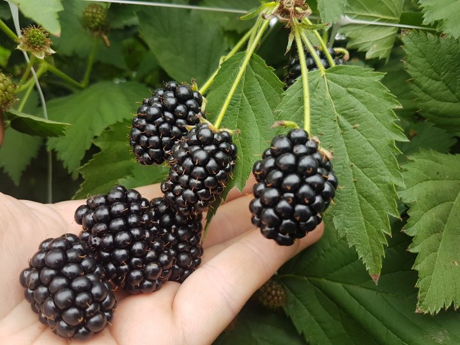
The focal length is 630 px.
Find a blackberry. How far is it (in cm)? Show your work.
Pixel: (291, 187)
Edge pixels: (278, 243), (304, 131)
Size in the image = √((304 - 278)² + (243 - 131)²) = 115 px
Physical size ≈ 3.4 cm
Distance from the camera = focal length × physical size / size in the image = 630 × 3.4 / 115 = 18.6 cm
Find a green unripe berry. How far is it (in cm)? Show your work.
Pixel: (271, 294)
Edge pixels: (258, 289), (285, 301)
Size in the image = √((285 - 258)² + (301 - 289)²) = 30 px
Physical size ≈ 1.3 cm
Distance from the camera = focal length × physical size / size in the image = 630 × 1.3 / 30 = 27.3 cm
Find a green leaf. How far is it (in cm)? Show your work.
Pixel: (355, 152)
Edge pixels: (336, 68), (378, 275)
Size in the image = √((378 - 336)² + (275 - 68)²) = 211 px
Physical size ≈ 7.2 cm
Distance from the camera = focal length × physical size / size in the image = 630 × 7.2 / 211 = 21.5 cm
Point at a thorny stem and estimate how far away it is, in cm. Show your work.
Pixel: (303, 78)
Edge pixels: (298, 25), (308, 133)
Size in the image = √((308 - 298)² + (133 - 25)²) = 108 px
Physical size ≈ 3.7 cm
Distance from the camera = focal length × physical size / size in the image = 630 × 3.7 / 108 = 21.6 cm
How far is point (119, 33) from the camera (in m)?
0.312
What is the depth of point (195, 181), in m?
0.205
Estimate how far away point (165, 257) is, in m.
0.233
